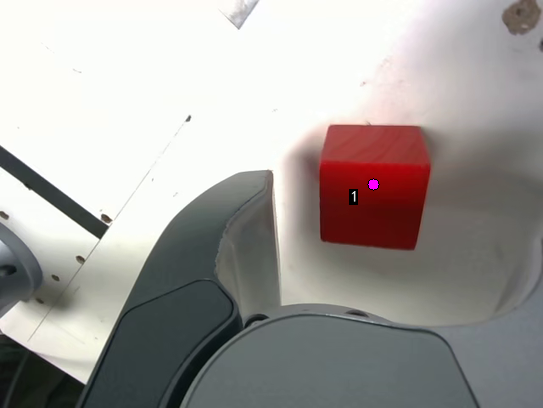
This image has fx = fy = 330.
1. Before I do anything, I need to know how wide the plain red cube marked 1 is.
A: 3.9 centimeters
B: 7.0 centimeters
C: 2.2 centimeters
A: 3.9 centimeters
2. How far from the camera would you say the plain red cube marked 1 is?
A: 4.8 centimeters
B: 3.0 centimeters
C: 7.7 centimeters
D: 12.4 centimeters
D: 12.4 centimeters
